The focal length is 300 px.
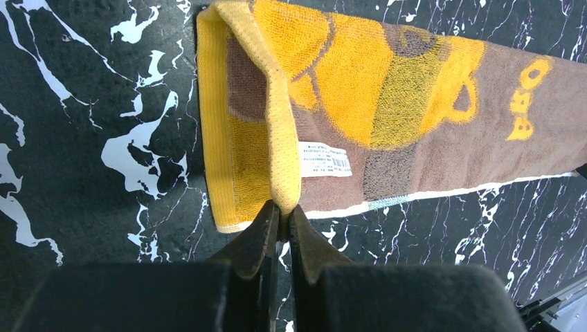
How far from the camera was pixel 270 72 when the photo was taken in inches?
5.30

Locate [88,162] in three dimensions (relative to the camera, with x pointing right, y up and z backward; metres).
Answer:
(-0.095, 0.003, -0.142)

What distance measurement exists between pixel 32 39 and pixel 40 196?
0.227 ft

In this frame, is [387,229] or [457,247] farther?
[457,247]

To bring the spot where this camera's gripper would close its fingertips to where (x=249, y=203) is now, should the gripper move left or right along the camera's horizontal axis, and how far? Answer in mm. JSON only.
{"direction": "left", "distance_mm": 21}

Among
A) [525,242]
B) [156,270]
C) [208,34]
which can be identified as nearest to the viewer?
[156,270]

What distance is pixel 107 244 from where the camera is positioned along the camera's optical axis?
0.160 meters

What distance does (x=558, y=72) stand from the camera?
28.8cm

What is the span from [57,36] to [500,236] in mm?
465

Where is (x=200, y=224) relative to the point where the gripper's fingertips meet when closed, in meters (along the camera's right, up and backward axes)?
(-0.051, -0.015, -0.031)

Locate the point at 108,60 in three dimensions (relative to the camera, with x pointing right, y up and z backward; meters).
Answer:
(-0.079, 0.048, -0.131)

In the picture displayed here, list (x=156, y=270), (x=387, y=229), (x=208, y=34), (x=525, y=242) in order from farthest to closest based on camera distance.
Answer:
(x=525, y=242), (x=387, y=229), (x=208, y=34), (x=156, y=270)

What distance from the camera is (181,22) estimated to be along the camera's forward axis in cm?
13.8

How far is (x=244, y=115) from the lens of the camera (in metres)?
0.164

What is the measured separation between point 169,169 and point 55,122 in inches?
2.11

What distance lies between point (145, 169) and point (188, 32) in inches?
2.84

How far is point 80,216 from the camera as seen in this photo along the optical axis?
0.149 m

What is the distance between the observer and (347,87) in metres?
0.188

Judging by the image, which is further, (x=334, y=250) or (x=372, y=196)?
(x=372, y=196)

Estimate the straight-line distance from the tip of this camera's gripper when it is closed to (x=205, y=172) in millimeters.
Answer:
52

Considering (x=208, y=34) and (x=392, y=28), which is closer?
(x=208, y=34)

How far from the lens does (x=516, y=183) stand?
1.119ft

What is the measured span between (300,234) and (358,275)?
6.6 cm

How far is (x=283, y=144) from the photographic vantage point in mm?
127

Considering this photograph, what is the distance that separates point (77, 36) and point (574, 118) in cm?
46.0

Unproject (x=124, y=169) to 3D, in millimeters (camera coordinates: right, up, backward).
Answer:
(-82, 0, -150)

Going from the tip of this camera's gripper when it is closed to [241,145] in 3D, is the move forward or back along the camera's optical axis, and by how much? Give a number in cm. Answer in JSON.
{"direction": "forward", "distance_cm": 1.9}
